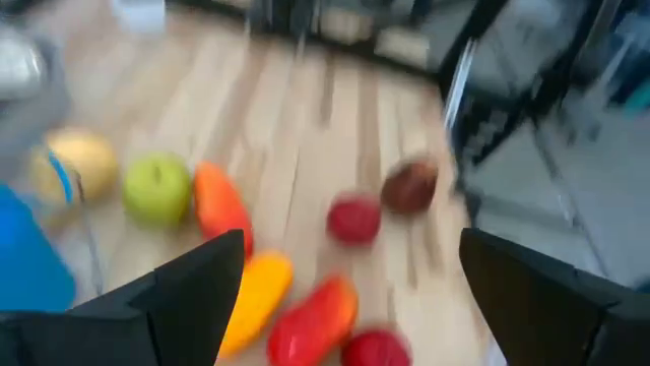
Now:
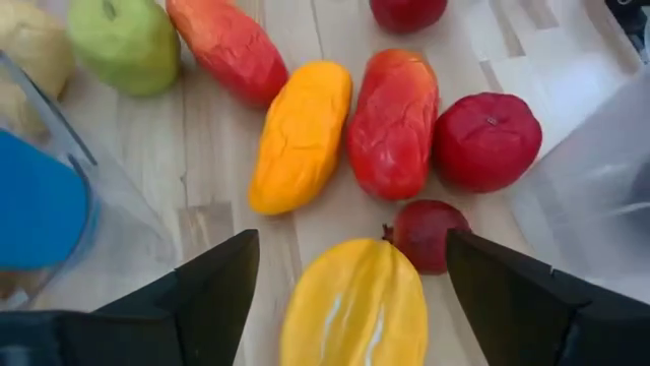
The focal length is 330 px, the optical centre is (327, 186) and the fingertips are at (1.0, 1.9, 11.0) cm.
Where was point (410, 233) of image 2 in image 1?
out of view
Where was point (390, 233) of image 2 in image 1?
out of view
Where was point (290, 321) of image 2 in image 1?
out of view
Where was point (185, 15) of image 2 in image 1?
[203, 193]
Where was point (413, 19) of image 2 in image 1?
[352, 238]
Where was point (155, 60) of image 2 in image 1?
[170, 214]
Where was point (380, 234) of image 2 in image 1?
out of view
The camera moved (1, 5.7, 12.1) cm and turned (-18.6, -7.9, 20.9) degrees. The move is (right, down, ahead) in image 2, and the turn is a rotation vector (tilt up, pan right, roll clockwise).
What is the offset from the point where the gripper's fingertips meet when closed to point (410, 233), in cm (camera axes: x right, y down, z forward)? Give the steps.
Match in image 1: out of view, so can't triangulate
Depth ≈ 20.3 cm
Right of the camera = (x − centre x) × depth / focal length = (410 − 327) × 20.3 / 330 = 5.1 cm
Down from the camera = (y − centre y) × depth / focal length = (233 − 186) × 20.3 / 330 = 2.9 cm
From the fingertips = (right, down, depth) − fingertips = (5.1, 2.9, 20.3) − (1.0, 1.9, 11.0) = (4.1, 1.0, 9.3) cm
Between the fingers? no
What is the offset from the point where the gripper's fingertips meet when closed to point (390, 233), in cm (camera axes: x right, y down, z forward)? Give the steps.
Match in image 1: out of view, so can't triangulate
Depth ≈ 22.5 cm
Right of the camera = (x − centre x) × depth / focal length = (390 − 327) × 22.5 / 330 = 4.3 cm
Down from the camera = (y − centre y) × depth / focal length = (233 − 186) × 22.5 / 330 = 3.2 cm
From the fingertips = (right, down, depth) − fingertips = (4.3, 3.2, 22.5) − (1.0, 1.9, 11.0) = (3.3, 1.3, 11.5) cm
Between the fingers? no
